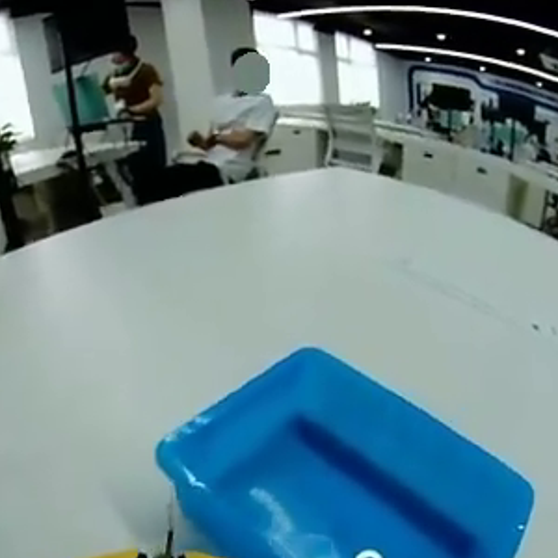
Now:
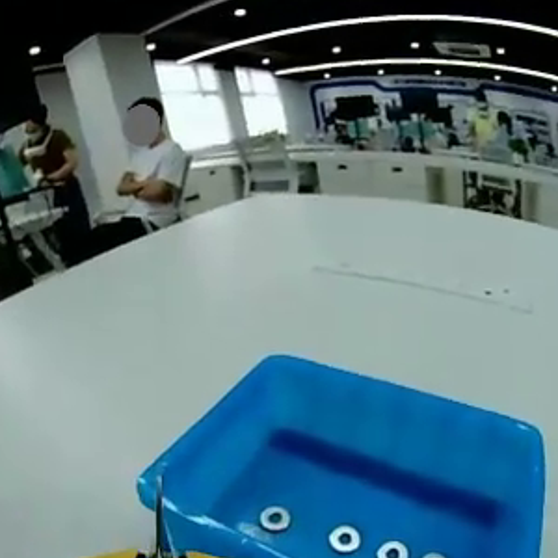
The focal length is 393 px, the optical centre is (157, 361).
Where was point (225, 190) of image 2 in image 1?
[308, 152]
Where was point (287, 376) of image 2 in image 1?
[318, 371]
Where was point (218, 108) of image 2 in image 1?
[313, 69]
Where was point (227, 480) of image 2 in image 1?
[242, 456]
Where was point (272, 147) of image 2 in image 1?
[361, 119]
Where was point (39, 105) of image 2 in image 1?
[129, 36]
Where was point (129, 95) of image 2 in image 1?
[224, 42]
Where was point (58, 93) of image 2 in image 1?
[150, 27]
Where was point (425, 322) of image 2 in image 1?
[467, 343]
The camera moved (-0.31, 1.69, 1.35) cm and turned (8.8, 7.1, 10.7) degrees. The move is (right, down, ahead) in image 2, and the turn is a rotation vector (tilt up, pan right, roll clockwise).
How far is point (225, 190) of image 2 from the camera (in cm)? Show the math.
Same point in image 1: (308, 152)
Lens distortion: too large to triangulate
Estimated depth ≈ 296.2 cm
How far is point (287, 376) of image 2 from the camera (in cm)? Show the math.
Same point in image 1: (318, 371)
Lens distortion: too large to triangulate
Estimated depth ≈ 21.6 cm
